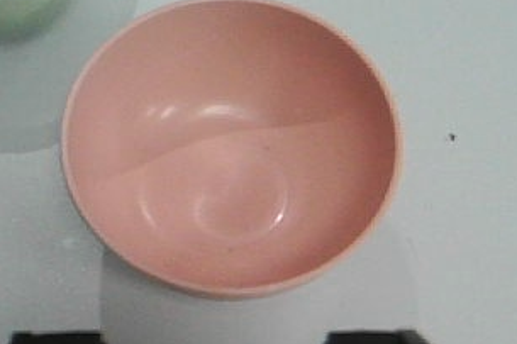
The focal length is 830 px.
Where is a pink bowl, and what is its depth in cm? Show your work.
Pixel: (233, 134)
Endpoints: (119, 254), (339, 33)
Apparent size = sqrt((339 - 119)^2 + (254 - 33)^2) = 312 px
Physical size ≈ 12.9 cm
Depth = focal length * physical size / apparent size = 830 * 12.9 / 312 = 34.3 cm
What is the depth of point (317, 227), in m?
0.35
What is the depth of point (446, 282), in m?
0.35
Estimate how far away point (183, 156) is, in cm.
35.7
